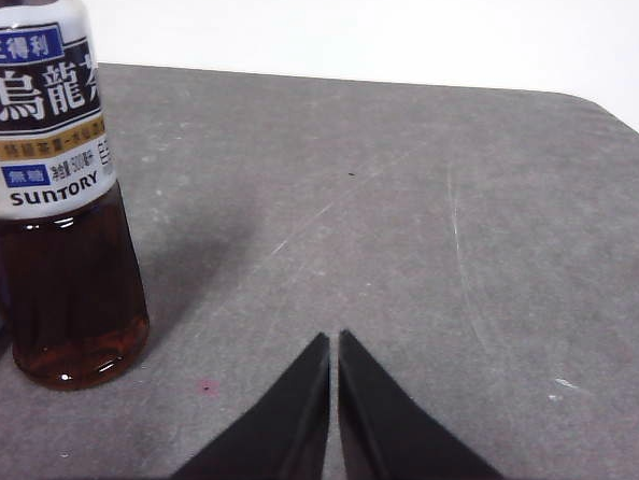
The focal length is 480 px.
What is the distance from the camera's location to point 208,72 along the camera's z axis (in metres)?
0.662

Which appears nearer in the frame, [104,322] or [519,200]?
[104,322]

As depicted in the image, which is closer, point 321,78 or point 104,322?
point 104,322

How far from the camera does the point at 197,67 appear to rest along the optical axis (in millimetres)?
665

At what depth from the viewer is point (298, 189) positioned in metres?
0.418

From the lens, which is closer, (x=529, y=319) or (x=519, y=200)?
(x=529, y=319)

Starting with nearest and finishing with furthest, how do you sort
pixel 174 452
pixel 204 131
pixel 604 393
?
pixel 174 452
pixel 604 393
pixel 204 131

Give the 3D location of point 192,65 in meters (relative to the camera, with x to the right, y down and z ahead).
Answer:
(-0.173, -0.238, 0.662)

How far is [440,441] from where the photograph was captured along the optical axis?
7.4 centimetres

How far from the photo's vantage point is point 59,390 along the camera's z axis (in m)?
0.239

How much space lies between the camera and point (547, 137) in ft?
1.879

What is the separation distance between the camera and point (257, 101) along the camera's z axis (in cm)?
58.6

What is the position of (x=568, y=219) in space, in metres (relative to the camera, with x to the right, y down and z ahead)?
(0.215, -0.018, 0.415)

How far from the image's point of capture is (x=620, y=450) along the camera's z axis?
0.235 meters

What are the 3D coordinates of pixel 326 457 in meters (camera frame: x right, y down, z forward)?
(0.003, 0.098, 0.221)

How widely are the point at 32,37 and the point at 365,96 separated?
0.523m

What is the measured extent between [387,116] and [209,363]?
41.2 centimetres

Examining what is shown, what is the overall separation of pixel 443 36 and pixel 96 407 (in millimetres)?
611

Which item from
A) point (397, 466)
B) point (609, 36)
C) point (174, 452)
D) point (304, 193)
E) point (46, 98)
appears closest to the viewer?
point (397, 466)

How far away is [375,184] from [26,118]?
1.015 ft

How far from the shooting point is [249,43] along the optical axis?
64.9 centimetres

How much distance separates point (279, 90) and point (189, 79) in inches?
4.61

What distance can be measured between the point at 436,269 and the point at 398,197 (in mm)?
99
